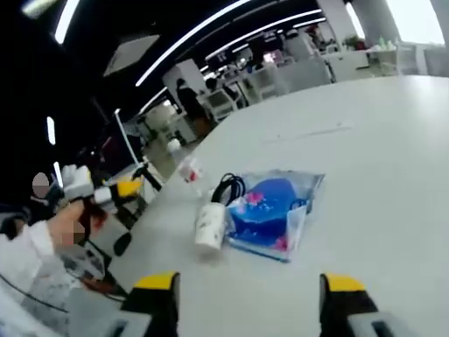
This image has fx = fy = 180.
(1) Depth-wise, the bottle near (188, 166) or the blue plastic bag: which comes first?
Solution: blue plastic bag
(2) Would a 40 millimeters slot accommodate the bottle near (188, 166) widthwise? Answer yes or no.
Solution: No
